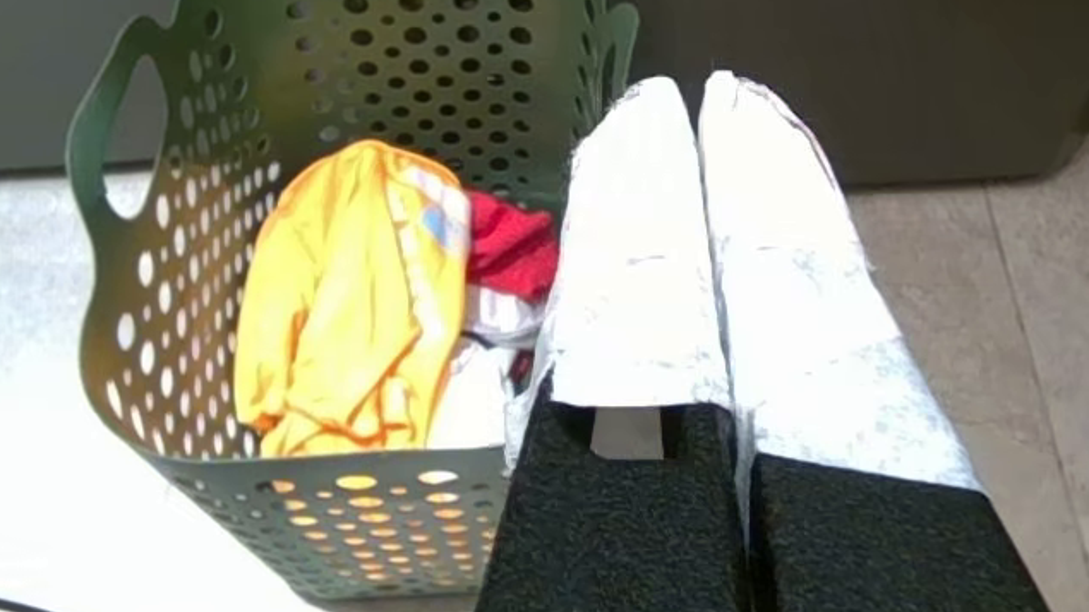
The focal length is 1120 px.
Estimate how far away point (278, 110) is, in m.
0.79
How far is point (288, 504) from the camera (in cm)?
53.2
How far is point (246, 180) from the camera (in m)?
0.76
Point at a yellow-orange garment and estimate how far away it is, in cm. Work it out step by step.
Location: (350, 304)
Endpoints: (244, 291), (462, 311)
Apparent size = sqrt((462 - 244)^2 + (311 - 291)^2) = 219 px
Actual size ≈ 14.3 cm
Distance = focal length * actual size / apparent size = 1120 * 14.3 / 219 = 73.1 cm
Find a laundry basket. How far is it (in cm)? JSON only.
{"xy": [427, 35], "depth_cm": 78.3}
